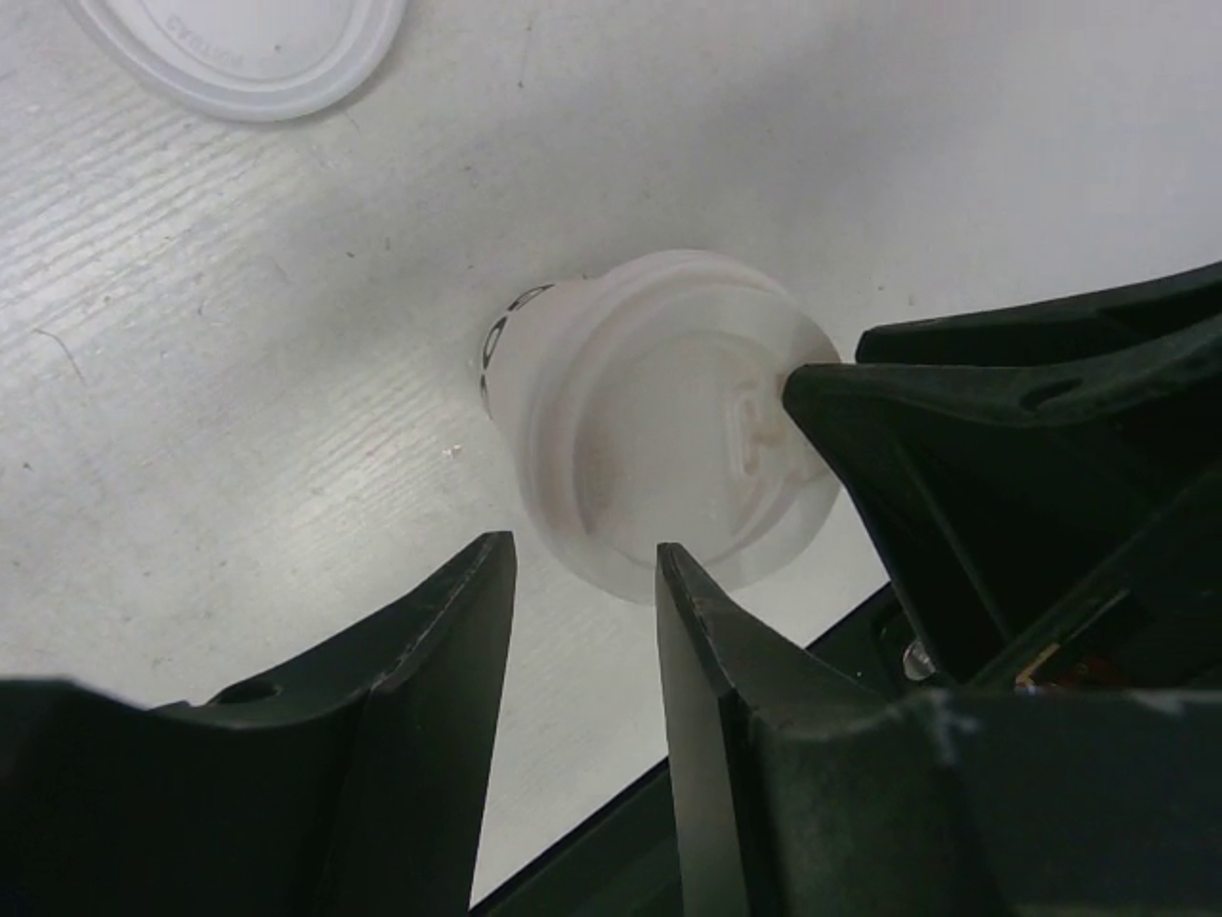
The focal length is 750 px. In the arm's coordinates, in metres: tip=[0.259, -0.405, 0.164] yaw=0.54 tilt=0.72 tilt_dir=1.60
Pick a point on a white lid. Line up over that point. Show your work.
White lid: at (235, 58)
Going straight down, the gripper lands at: (542, 513)
Gap right in the picture ≈ -0.057 m
Gap up in the picture ≈ 0.111 m
Picture right, in the arm's axes = (cos(yaw), sin(yaw)) = (cos(0.54), sin(0.54)) = (0.858, 0.514)
Picture up, in the arm's axes = (-sin(yaw), cos(yaw)) = (-0.514, 0.858)
Move = gap right * picture right + gap up * picture up = -0.057 * (0.858, 0.514) + 0.111 * (-0.514, 0.858) = (-0.106, 0.066) m
New position = tip + move = (0.259, -0.405) + (-0.106, 0.066) = (0.153, -0.339) m
Distance to move = sqrt((-0.106)^2 + 0.066^2) = 0.125 m
Lined up to begin with (within 0.02 m)? 0.125 >= 0.02, so no
